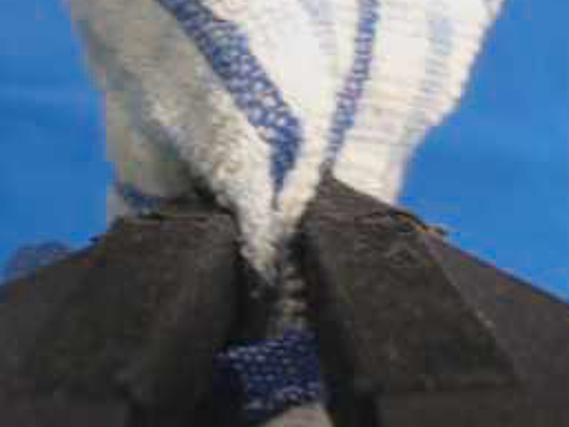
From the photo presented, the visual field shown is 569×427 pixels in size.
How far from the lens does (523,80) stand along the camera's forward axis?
23.00 inches

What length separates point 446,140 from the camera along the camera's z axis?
57.4 cm

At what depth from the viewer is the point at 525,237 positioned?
55.9cm

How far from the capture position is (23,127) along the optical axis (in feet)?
1.891

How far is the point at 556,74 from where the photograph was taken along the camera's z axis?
0.585 meters

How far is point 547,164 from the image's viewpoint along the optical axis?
1.874 feet

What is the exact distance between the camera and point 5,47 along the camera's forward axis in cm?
59.0
